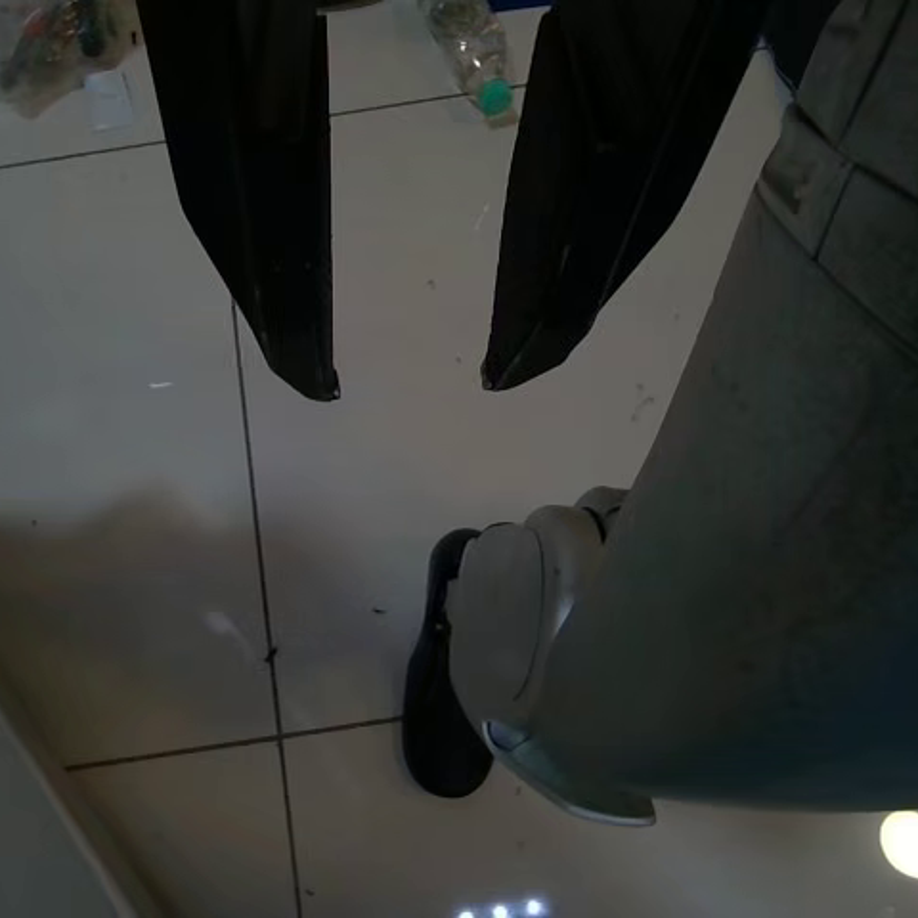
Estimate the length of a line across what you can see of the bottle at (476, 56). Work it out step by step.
Actual size ≈ 5.7 cm
Edge pixels: (449, 70), (506, 41)
Size in the image = √((506 − 449)² + (70 − 41)²) = 64 px
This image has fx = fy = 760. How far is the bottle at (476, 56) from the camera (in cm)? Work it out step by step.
Depth = focal length × actual size / size in the image = 760 × 5.7 / 64 = 67.7 cm
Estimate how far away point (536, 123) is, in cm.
8.4
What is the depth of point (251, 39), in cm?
6.5
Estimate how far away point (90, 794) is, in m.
0.57
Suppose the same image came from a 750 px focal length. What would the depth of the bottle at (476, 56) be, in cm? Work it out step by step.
Depth = focal length × actual size / size in the image = 750 × 5.7 / 64 = 66.8 cm
